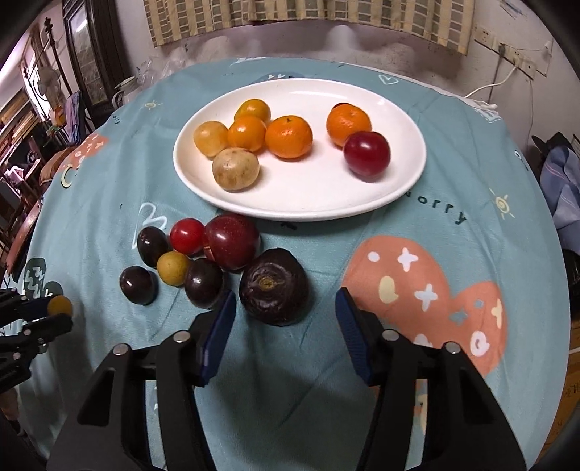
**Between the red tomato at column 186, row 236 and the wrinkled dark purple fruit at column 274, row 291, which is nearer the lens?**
The wrinkled dark purple fruit, it seems.

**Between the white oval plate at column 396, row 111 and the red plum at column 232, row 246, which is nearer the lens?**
The red plum, it seems.

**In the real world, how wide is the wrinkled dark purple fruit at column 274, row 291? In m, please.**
roughly 0.043 m

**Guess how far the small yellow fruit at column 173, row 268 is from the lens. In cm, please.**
I'd say 13.7 cm.

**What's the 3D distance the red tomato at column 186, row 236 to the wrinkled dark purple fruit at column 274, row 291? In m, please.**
About 0.075 m apart.

